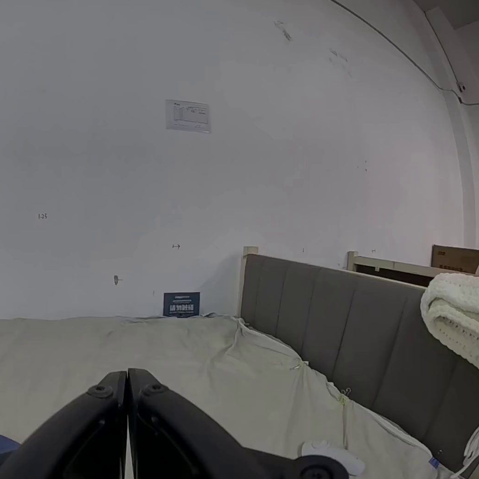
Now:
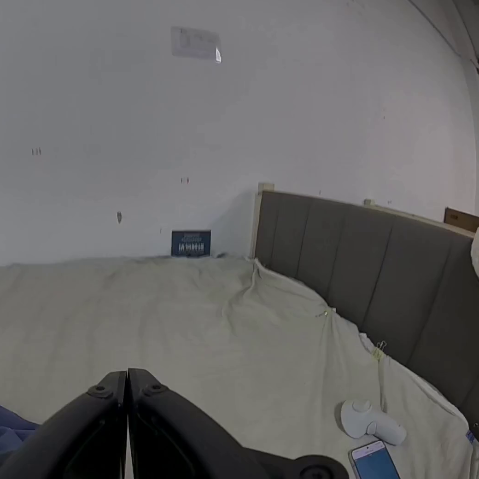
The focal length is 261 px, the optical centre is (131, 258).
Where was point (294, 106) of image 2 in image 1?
[278, 172]
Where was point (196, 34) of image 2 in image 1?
[188, 109]
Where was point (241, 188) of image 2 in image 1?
[228, 252]
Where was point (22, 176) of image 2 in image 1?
[29, 238]
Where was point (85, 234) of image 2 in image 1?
[84, 294]
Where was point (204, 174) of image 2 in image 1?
[193, 241]
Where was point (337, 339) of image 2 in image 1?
[306, 388]
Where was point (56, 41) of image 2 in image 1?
[64, 113]
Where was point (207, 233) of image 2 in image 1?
[196, 295]
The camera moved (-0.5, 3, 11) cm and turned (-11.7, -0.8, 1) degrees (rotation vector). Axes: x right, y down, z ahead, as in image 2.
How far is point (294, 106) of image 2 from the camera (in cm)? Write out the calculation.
Match in image 1: (278, 172)
Lens distortion: too large to triangulate
Depth ≈ 96.5 cm
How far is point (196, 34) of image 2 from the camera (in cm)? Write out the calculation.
Match in image 1: (188, 109)
Lens distortion: too large to triangulate
Depth ≈ 85.4 cm
